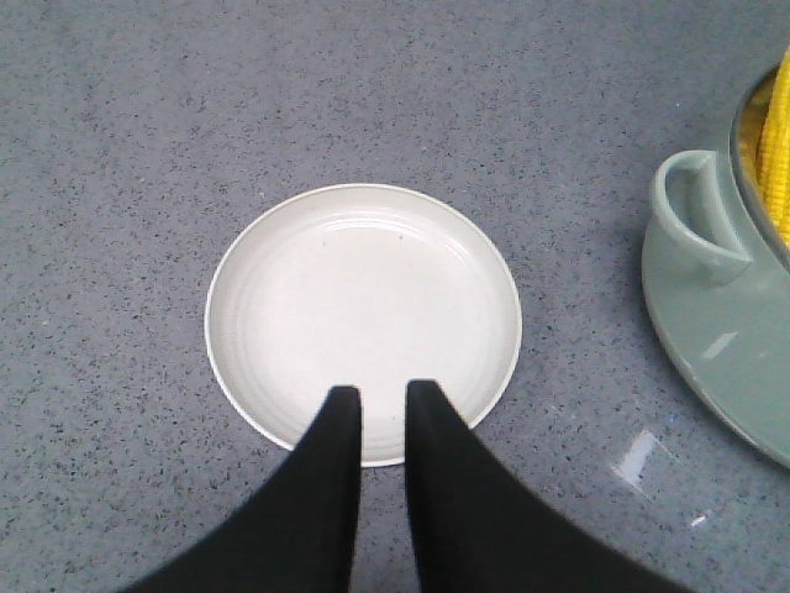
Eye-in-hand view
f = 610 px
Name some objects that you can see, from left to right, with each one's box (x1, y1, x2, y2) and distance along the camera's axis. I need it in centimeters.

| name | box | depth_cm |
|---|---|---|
| white plate | [205, 184, 521, 466] | 41.3 |
| light green pot | [642, 70, 790, 467] | 31.1 |

